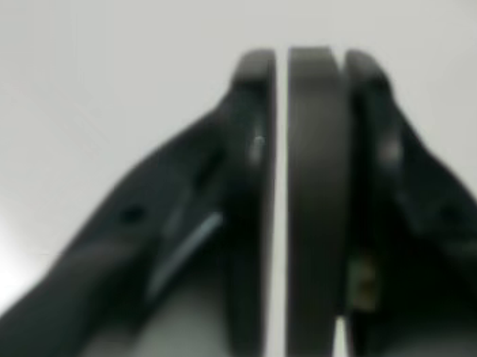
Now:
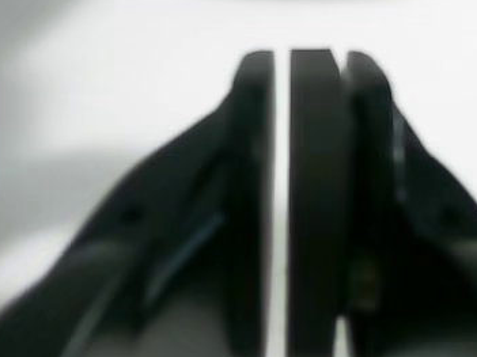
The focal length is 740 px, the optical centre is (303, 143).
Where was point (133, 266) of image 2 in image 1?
on the gripper
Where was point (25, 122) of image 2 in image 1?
out of view
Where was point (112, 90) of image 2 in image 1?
out of view
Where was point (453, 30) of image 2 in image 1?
hidden
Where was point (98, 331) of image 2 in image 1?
on the gripper
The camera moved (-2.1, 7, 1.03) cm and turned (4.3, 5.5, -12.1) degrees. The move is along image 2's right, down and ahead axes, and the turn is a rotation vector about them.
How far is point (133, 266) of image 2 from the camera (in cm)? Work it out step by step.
Match in image 1: it moves with the camera, so can't triangulate
Estimated depth: about 7.6 cm
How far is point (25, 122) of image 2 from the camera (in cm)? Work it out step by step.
Match in image 1: out of view, so can't triangulate
Estimated depth: about 15.9 cm
